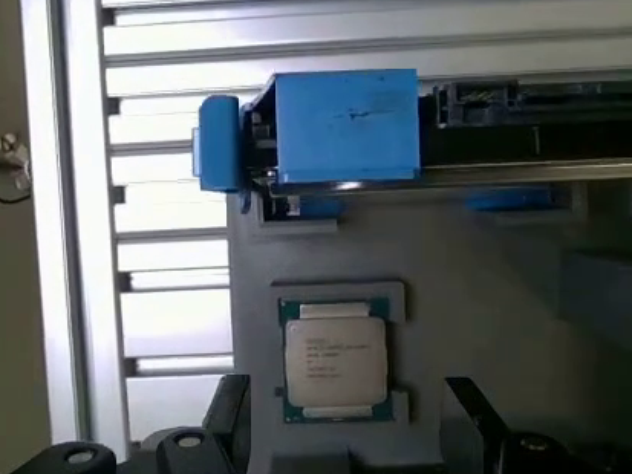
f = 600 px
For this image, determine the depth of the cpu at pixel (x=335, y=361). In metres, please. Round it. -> 0.25
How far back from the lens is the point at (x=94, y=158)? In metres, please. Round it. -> 0.27
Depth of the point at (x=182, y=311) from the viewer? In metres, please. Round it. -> 0.27
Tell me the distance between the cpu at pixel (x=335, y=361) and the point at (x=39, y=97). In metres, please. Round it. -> 0.18
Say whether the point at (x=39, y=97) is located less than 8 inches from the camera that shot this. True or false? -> false
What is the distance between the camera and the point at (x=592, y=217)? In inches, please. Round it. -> 10
